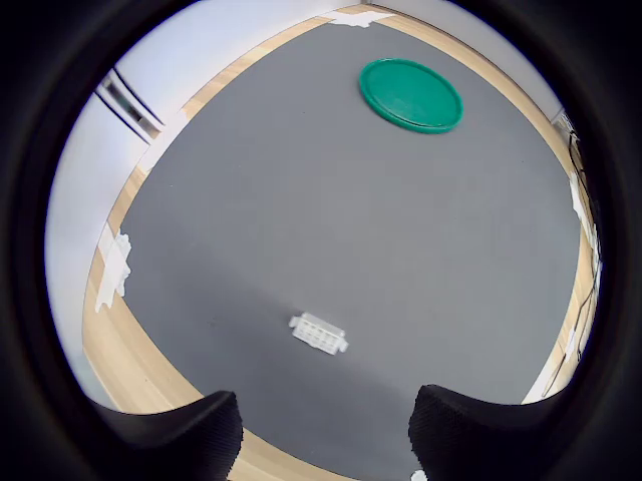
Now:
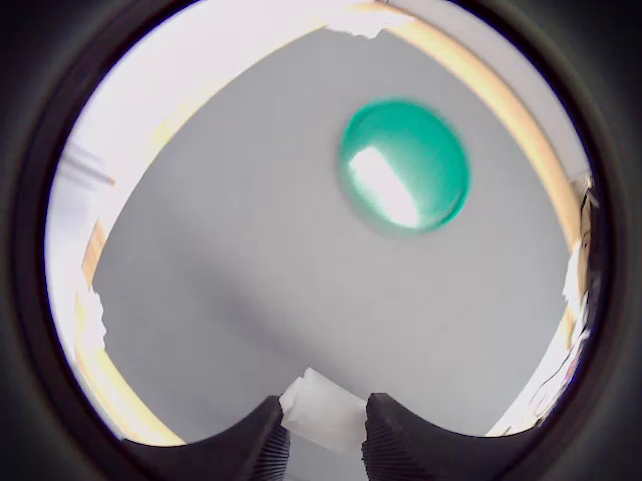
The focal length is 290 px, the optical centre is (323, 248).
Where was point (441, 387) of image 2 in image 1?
[493, 283]
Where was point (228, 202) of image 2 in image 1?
[275, 127]
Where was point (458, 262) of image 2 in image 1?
[471, 161]
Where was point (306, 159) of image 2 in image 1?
[336, 95]
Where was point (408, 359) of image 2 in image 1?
[454, 245]
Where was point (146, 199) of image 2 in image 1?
[194, 140]
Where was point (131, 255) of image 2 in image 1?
[174, 187]
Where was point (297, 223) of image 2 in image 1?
[336, 134]
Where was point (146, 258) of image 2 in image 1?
[192, 184]
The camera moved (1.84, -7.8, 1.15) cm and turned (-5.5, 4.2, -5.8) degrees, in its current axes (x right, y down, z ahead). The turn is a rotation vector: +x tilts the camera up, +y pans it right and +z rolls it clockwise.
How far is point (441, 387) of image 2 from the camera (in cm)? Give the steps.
Same point in image 1: (493, 283)
Lens distortion: too large to triangulate
Depth by eye ≈ 15.5 cm
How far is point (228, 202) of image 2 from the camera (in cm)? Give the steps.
Same point in image 1: (275, 127)
Lens distortion: too large to triangulate
Depth by eye ≈ 15.5 cm
